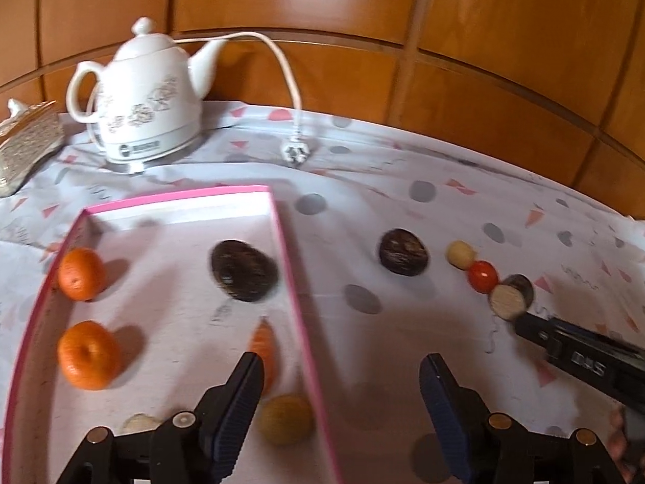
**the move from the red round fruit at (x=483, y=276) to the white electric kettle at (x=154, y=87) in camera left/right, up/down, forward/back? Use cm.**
left: 33.9 centimetres, up: 21.6 centimetres, forward: 1.1 centimetres

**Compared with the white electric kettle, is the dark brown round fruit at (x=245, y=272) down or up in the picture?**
down

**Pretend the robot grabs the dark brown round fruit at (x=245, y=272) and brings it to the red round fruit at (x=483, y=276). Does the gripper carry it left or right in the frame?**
right

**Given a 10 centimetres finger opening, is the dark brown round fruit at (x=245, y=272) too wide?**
no

